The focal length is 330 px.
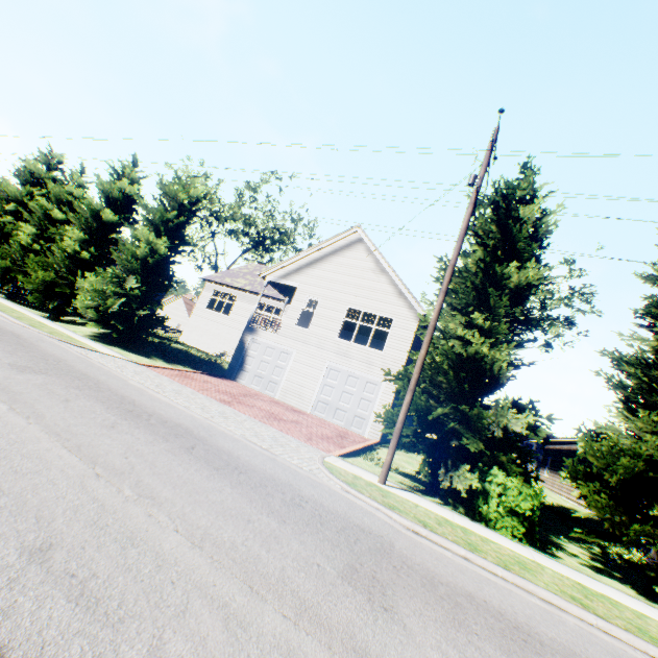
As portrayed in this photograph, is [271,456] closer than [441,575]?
No

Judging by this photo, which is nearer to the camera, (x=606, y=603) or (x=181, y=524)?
(x=181, y=524)

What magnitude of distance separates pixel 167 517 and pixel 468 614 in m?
3.73

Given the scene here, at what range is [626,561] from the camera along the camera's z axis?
11.1 m

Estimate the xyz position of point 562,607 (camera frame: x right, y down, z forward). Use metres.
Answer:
(3.78, 4.50, 5.44)

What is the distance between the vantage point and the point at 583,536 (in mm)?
8931

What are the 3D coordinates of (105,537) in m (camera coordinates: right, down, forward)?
(-1.94, 1.82, 2.91)

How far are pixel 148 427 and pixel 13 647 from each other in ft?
16.3

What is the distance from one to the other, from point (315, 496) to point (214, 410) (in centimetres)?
559

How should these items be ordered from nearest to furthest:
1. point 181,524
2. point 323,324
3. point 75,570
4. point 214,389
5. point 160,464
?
point 75,570 → point 181,524 → point 160,464 → point 214,389 → point 323,324

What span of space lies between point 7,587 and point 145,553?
0.96m

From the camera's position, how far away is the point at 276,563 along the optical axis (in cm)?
353

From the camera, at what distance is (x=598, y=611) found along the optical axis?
562cm

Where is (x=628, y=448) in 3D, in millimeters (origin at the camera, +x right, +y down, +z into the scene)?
(8077, 3231, 9050)

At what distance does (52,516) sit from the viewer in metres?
2.91

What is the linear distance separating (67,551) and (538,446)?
147 ft

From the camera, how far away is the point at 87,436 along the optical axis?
4.88 metres

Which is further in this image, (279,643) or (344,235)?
(344,235)

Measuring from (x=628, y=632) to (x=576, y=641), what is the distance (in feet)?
5.36

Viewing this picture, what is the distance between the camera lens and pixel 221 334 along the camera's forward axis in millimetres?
27997

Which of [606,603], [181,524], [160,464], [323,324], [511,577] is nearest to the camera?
[181,524]

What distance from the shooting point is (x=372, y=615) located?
329 centimetres

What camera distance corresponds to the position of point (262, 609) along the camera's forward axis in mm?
2777
